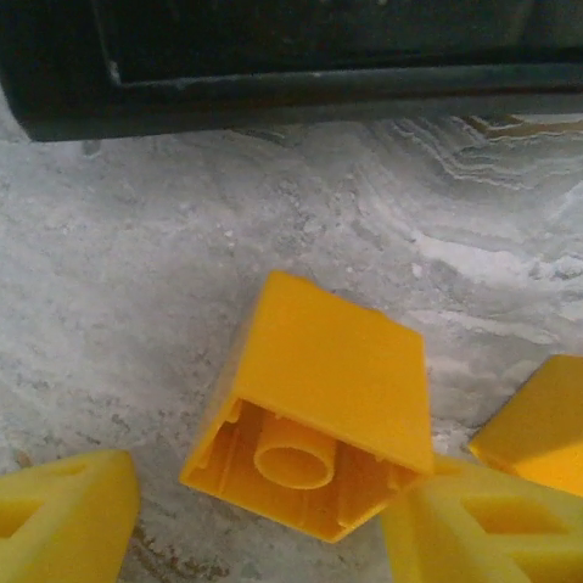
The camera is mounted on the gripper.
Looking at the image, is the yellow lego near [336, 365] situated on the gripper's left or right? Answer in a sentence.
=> The yellow lego near [336, 365] is positioned to the gripper's right.
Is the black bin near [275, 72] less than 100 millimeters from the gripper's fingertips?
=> Yes
